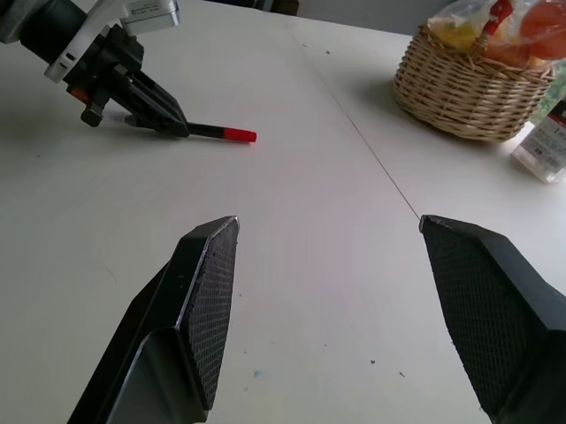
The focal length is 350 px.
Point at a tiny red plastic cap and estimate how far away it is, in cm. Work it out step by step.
Position in the image: (233, 134)
Endpoints: (225, 133), (255, 138)
Size in pixels = √((255 - 225)² + (138 - 133)²) = 30 px
Physical size ≈ 2.8 cm
Depth = focal length × physical size / size in pixels = 350 × 2.8 / 30 = 32.7 cm
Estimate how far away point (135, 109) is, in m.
0.28
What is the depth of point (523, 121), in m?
0.43
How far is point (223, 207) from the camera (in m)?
0.25
